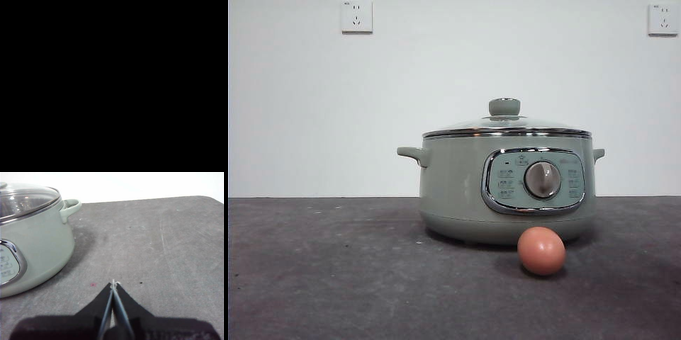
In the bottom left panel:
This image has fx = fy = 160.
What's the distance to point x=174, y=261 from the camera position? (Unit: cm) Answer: Approximately 33cm.
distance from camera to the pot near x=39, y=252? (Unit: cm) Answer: Approximately 25cm.
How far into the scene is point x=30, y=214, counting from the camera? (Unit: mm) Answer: Approximately 229mm.
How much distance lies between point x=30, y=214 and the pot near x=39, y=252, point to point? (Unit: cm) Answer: Approximately 6cm.
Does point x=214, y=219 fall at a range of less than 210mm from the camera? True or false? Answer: False.
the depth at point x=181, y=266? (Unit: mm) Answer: Approximately 317mm.
